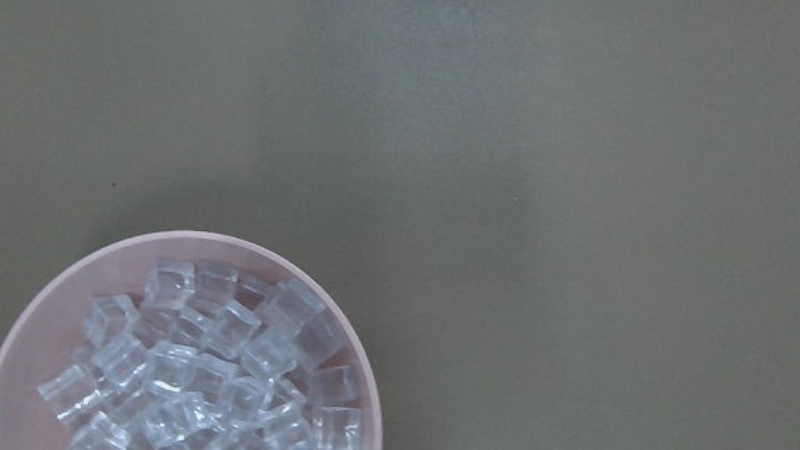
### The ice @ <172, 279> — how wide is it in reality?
It measures about 1.1 in.

